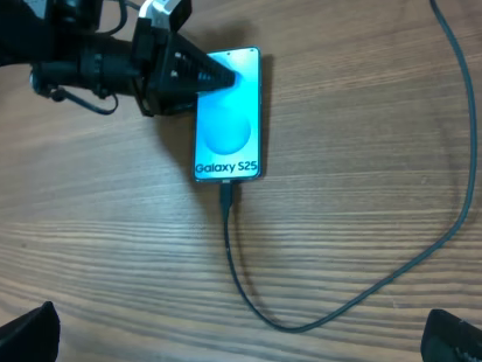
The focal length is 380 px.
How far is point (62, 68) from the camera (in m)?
0.372
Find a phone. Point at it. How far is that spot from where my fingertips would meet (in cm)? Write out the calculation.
Where the fingertips would meet: at (239, 327), depth ~ 9.5 cm
Phone: at (229, 119), depth ~ 39.0 cm
Forward = object depth - fingertip depth = 39.0 - 9.5 = 29.5 cm
Right of the fingertips ~ -1.1 cm
Down from the fingertips ~ -10.5 cm
Straight-line distance = sqrt(forward**2 + right**2 + down**2) = sqrt(29.5**2 + (-1.1)**2 + (-10.5)**2) = 31.3 cm
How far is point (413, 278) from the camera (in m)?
0.286
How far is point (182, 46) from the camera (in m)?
0.373
